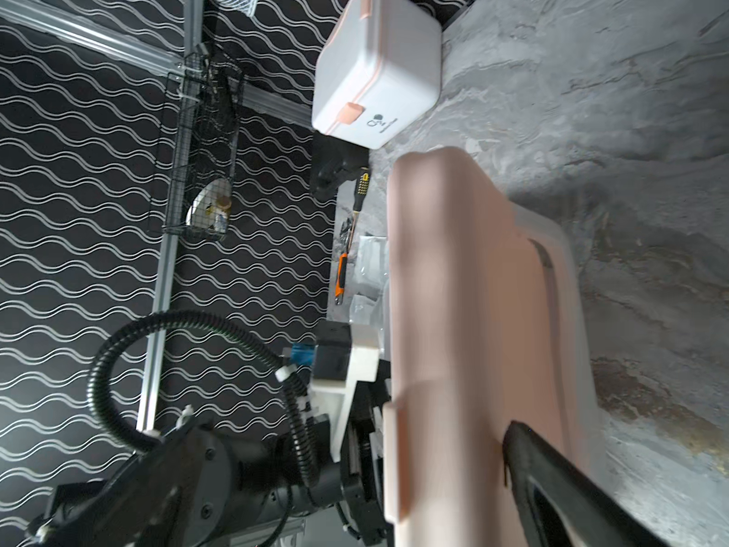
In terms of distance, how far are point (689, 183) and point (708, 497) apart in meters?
0.215

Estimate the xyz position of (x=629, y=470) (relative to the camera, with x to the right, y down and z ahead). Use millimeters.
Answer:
(221, 153, 263)

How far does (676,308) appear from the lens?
24.8cm

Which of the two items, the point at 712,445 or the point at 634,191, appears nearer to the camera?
the point at 712,445

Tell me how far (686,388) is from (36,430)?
3.200ft

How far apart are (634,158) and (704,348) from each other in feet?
0.510

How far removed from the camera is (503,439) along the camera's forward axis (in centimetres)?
9.7

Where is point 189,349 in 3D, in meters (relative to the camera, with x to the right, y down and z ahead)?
(-0.419, 0.169, 0.728)

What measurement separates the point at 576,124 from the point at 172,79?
2.697 ft

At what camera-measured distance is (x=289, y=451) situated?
0.796ft

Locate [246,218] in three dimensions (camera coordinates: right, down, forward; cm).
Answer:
(-31.0, -13.5, 79.6)

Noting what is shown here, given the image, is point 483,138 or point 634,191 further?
point 483,138

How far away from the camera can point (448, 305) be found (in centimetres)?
10.1

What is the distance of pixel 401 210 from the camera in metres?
0.116

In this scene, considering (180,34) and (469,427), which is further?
(180,34)

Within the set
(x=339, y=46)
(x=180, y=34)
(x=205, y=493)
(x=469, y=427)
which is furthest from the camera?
(x=180, y=34)

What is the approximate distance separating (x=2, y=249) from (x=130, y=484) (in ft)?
2.685

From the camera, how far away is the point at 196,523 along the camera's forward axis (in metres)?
0.197

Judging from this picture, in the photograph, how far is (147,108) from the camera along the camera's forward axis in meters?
0.683

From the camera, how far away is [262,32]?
0.612m

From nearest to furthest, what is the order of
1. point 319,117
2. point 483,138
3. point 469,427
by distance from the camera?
point 469,427, point 483,138, point 319,117

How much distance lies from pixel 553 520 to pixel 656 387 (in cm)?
25.4

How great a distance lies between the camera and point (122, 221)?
660 mm
